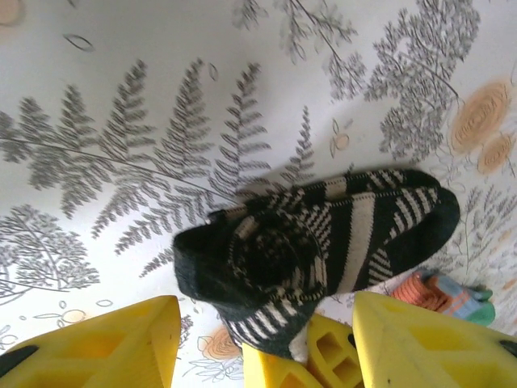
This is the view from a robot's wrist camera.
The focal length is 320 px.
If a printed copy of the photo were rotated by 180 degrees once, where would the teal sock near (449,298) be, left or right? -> left
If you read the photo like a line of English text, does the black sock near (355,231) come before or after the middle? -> after
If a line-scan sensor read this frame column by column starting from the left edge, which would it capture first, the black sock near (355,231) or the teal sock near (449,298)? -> the black sock
